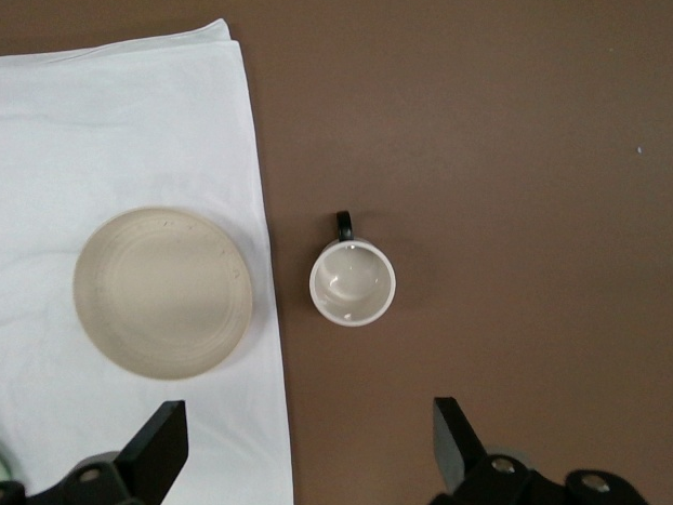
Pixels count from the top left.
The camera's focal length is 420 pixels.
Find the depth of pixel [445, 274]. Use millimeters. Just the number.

546

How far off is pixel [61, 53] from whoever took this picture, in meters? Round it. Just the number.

0.51

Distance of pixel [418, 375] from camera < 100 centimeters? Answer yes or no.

Yes

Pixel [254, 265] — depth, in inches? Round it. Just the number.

21

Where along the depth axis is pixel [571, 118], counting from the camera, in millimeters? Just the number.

514

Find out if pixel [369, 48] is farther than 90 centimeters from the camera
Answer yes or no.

No

